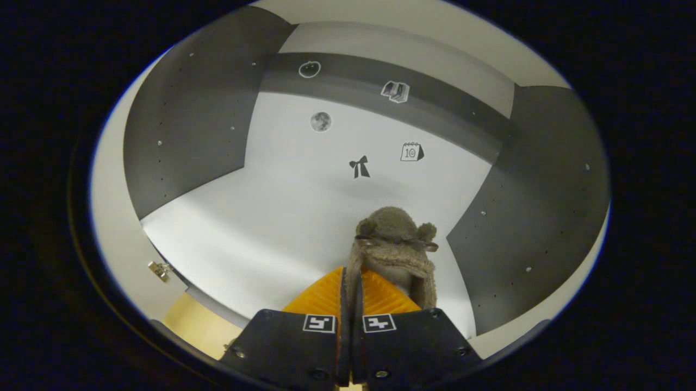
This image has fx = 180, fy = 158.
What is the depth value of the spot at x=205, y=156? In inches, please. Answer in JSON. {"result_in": 8.3}
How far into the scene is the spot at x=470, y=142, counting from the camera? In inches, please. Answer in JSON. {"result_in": 9.2}
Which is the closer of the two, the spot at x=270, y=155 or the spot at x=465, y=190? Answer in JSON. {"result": "spot at x=465, y=190"}
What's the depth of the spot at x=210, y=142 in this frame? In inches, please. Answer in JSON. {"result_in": 8.2}
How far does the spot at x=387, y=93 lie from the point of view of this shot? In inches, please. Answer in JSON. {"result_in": 9.0}
